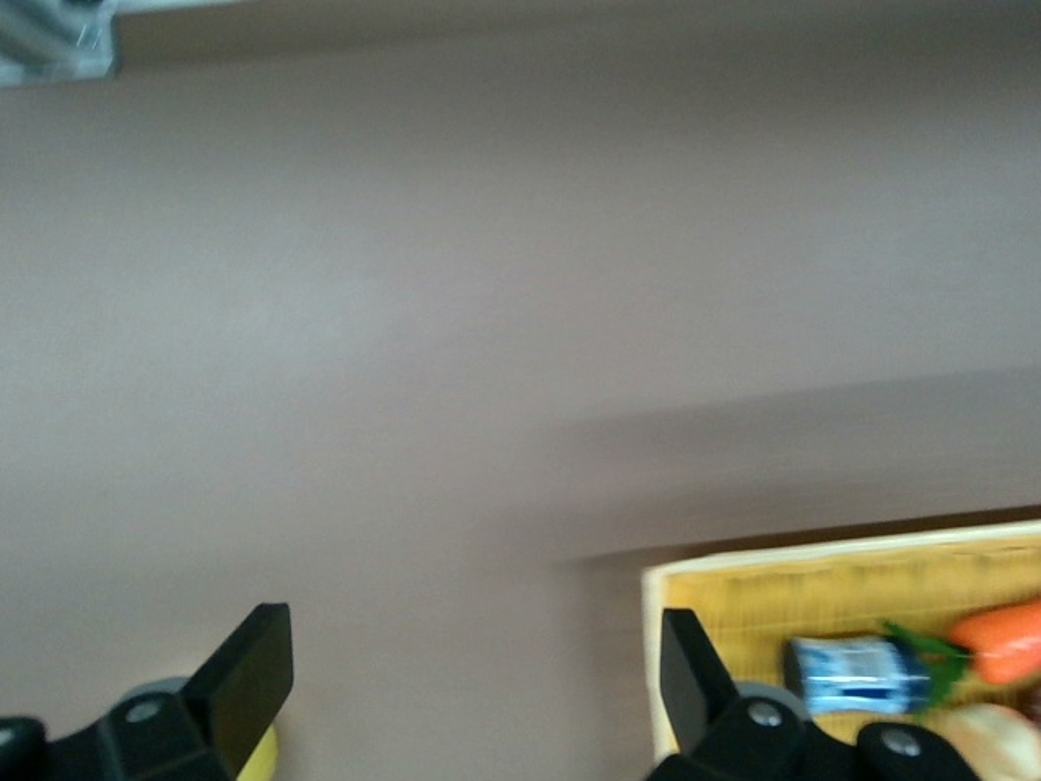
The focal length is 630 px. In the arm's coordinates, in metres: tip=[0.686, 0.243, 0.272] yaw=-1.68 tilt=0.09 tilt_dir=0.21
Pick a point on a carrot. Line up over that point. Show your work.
Carrot: at (1002, 638)
Spot straight below the gripper: (516, 465)
Offset right in the picture: about 0.317 m
Offset up in the picture: about -0.114 m
Picture right, in the arm's axes = (cos(yaw), sin(yaw)) = (cos(-1.68), sin(-1.68)) = (-0.109, -0.994)
Picture up, in the arm's axes = (-sin(yaw), cos(yaw)) = (0.994, -0.109)
Move = offset right * picture right + offset up * picture up = 0.317 * (-0.109, -0.994) + (-0.114) * (0.994, -0.109) = (-0.148, -0.303) m
Target = tip + move = (0.686, 0.243) + (-0.148, -0.303) = (0.538, -0.060) m
Length of the move = sqrt((-0.148)^2 + (-0.303)^2) = 0.337 m
Lined up to begin with (within 0.02 m)? 0.337 >= 0.02, so no
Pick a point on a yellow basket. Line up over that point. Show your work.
Yellow basket: at (833, 589)
Spot straight below the gripper: (516, 465)
Offset right in the picture: about 0.218 m
Offset up in the picture: about -0.089 m
Picture right, in the arm's axes = (cos(yaw), sin(yaw)) = (cos(-1.68), sin(-1.68)) = (-0.109, -0.994)
Picture up, in the arm's axes = (-sin(yaw), cos(yaw)) = (0.994, -0.109)
Move = offset right * picture right + offset up * picture up = 0.218 * (-0.109, -0.994) + (-0.089) * (0.994, -0.109) = (-0.112, -0.207) m
Target = tip + move = (0.686, 0.243) + (-0.112, -0.207) = (0.574, 0.036) m
Length of the move = sqrt((-0.112)^2 + (-0.207)^2) = 0.235 m
Lined up to begin with (within 0.02 m)? 0.235 >= 0.02, so no
